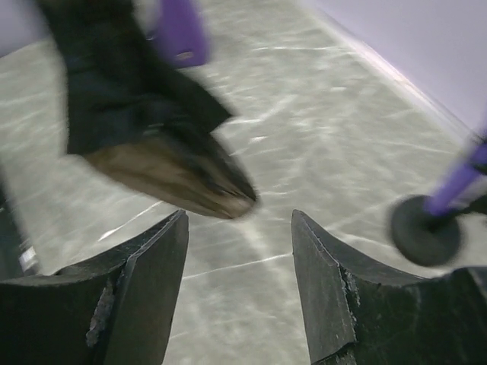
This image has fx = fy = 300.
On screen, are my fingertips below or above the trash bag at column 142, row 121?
below
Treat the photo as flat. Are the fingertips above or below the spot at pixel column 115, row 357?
above
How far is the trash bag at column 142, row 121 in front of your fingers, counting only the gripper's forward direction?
9.3 centimeters
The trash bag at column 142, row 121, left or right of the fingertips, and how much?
7.4 centimeters to the left
